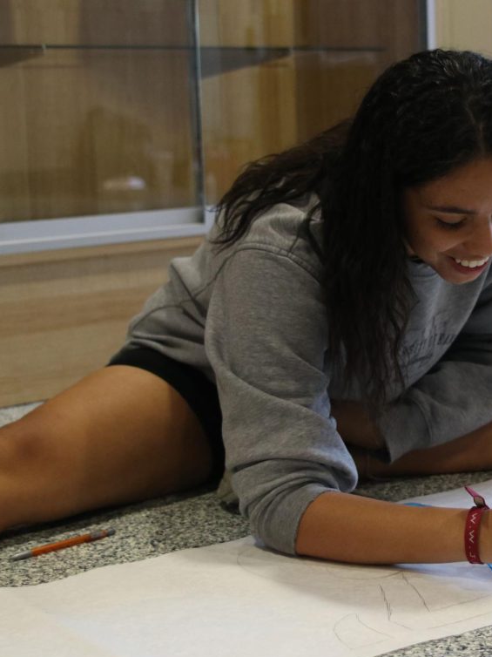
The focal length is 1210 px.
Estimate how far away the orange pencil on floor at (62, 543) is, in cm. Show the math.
Edge pixels: (9, 559), (115, 530)
Physical span: about 11.7 cm
Apparent span = sqrt((115 - 9)^2 + (559 - 530)^2) = 110 px
Distance = focal length * physical span / apparent span = 1210 * 11.7 / 110 = 128.7 cm
